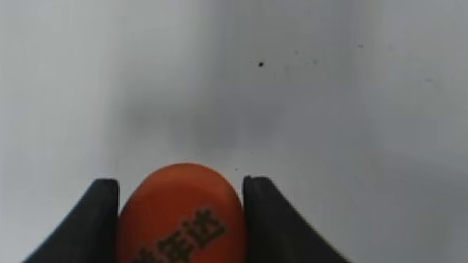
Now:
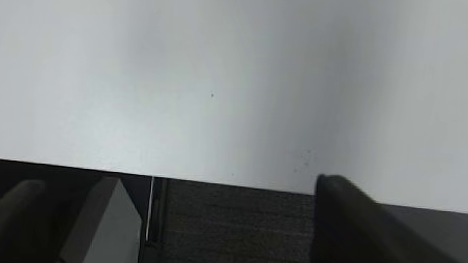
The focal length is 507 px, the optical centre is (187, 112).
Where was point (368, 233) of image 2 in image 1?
on the gripper
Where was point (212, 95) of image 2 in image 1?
out of view
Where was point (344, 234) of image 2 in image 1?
on the gripper
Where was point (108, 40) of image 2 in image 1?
out of view
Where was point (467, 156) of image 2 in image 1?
out of view
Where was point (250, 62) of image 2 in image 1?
out of view
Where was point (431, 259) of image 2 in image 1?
on the gripper
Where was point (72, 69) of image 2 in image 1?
out of view
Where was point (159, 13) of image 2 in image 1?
out of view
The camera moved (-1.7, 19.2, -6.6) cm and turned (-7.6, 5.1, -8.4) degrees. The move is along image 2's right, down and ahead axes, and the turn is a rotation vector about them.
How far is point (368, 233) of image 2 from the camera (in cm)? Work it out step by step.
Same point in image 1: it moves with the camera, so can't triangulate
Depth ≈ 9.2 cm
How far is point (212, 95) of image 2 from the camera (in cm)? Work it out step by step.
Same point in image 1: out of view, so can't triangulate
Depth ≈ 25.4 cm
